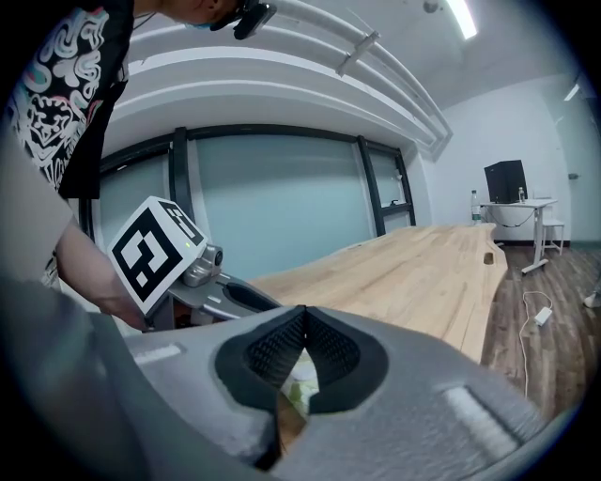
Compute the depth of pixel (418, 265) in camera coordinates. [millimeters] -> 402 mm.
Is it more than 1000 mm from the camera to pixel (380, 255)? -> no
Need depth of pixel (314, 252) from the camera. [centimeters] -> Roughly 122.6 cm.
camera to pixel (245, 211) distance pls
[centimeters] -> It's 98.6 cm away.
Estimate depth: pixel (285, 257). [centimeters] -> About 111.5 cm from the camera.
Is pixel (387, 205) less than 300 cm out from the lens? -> yes
